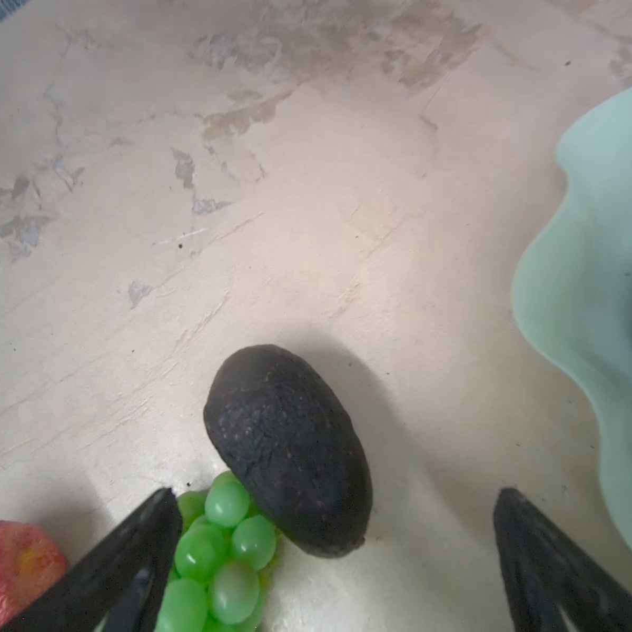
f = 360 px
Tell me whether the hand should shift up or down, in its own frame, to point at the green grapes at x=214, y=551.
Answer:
Shift down.
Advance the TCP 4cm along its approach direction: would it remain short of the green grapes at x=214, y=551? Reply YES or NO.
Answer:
NO
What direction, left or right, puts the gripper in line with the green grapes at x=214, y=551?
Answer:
From what I can see, left.
